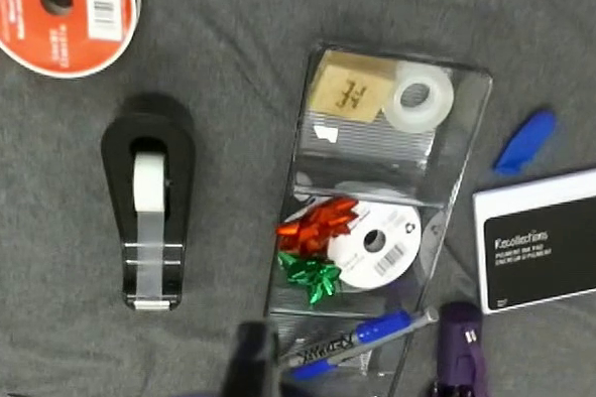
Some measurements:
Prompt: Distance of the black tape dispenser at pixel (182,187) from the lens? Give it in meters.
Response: ~0.527 m

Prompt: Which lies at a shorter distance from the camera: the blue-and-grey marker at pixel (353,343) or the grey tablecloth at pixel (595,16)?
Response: the grey tablecloth

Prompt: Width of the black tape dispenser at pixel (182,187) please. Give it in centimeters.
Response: ~5.6 cm

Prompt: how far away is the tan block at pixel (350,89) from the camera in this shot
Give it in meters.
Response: ~0.520 m

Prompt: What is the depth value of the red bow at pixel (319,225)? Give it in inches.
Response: ~22.0 in

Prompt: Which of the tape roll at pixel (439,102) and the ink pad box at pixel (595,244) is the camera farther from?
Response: the ink pad box

